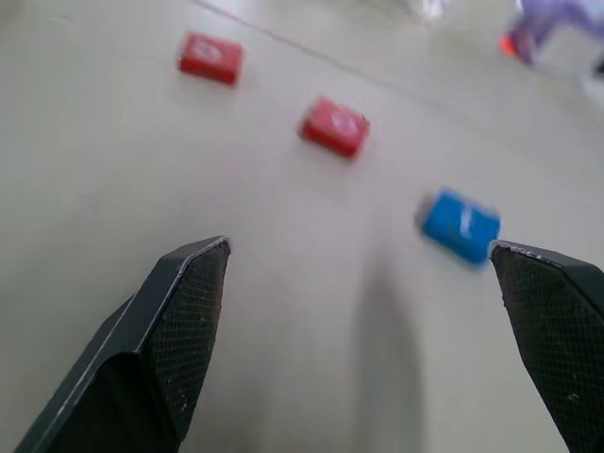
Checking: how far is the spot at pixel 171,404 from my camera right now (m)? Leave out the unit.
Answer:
0.065
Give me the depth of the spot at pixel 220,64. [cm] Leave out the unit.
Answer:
19.4
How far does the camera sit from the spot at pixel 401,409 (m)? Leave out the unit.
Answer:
0.110
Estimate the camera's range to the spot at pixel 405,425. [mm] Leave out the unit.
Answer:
107
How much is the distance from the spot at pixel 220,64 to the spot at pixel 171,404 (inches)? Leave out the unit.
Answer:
6.9
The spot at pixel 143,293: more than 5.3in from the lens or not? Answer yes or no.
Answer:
No.
